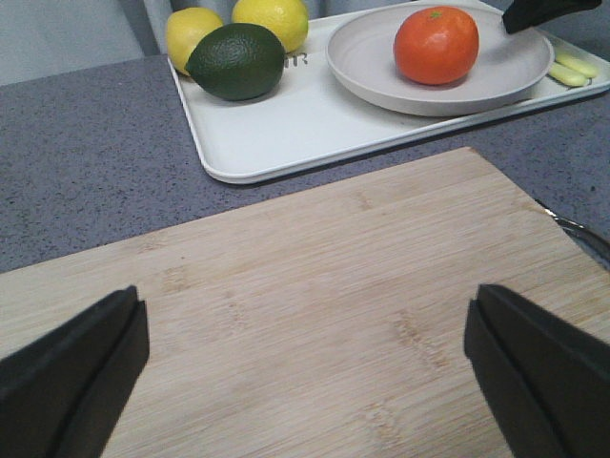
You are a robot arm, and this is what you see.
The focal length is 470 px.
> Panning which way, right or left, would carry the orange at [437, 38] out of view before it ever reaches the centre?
left
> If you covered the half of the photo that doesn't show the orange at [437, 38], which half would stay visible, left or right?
right
